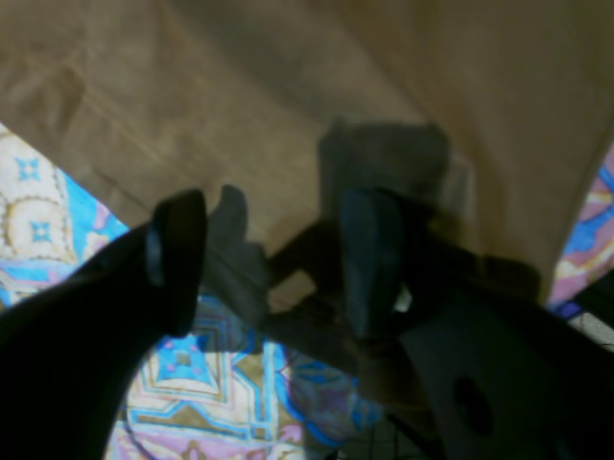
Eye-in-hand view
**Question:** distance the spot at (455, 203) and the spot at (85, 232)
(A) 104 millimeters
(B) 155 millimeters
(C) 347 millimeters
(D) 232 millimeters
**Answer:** B

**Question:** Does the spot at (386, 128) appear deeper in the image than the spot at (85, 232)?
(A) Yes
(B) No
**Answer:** B

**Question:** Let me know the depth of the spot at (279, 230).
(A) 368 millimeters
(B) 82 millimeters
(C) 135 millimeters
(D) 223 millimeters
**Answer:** C

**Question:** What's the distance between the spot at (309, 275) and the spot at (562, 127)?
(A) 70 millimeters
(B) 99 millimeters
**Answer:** B

